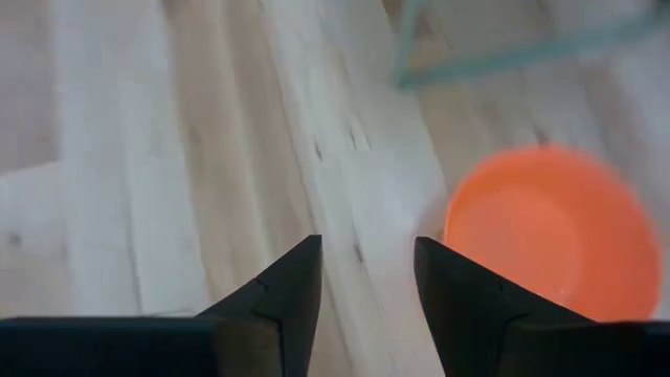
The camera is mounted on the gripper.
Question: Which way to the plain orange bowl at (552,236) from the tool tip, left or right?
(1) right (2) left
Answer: 1

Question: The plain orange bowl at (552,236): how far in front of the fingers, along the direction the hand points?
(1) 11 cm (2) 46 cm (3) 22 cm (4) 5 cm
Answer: 1

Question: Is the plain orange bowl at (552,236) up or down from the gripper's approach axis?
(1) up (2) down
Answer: 2

